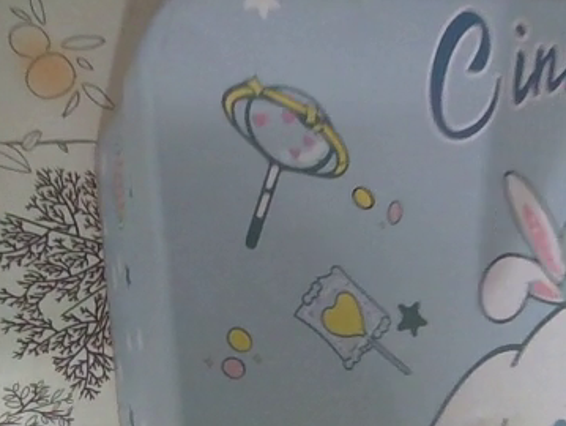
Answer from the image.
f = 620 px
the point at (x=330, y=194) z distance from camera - 100mm.
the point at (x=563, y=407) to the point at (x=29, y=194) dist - 127mm.
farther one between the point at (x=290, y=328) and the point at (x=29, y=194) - The point at (x=29, y=194).
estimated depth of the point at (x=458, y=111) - 112mm.
